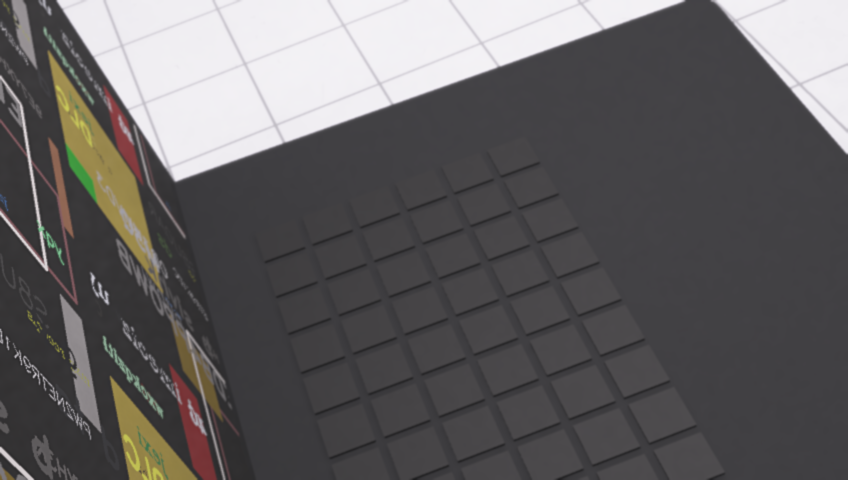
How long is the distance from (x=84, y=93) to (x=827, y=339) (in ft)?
0.838

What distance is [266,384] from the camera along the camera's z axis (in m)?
0.449

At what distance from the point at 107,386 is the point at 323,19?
1.089 feet

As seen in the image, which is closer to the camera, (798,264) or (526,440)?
(526,440)

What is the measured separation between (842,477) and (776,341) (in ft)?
0.176

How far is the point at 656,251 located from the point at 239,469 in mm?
163

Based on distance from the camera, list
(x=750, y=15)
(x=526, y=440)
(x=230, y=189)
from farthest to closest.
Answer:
1. (x=750, y=15)
2. (x=230, y=189)
3. (x=526, y=440)

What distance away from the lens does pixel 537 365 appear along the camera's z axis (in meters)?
0.434

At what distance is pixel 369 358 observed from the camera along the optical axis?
0.447 metres

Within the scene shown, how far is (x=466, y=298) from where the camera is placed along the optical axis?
45.8 cm

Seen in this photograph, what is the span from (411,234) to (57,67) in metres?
0.144

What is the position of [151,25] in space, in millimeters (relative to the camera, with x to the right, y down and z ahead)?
(-131, -103, 628)

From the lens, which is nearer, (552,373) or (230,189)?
(552,373)

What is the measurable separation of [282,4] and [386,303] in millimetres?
213

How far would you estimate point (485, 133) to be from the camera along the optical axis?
0.515 m

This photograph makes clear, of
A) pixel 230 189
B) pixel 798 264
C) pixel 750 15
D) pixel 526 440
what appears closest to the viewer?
pixel 526 440

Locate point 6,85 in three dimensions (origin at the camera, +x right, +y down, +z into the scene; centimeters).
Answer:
(-10.8, -4.0, 33.9)

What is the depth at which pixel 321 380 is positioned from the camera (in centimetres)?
44.4

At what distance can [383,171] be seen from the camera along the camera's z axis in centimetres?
51.1

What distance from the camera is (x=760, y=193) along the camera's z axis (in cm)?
46.8

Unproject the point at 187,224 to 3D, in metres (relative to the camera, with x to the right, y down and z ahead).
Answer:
(-0.093, -0.006, 0.511)

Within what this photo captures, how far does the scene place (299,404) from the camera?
44.0cm
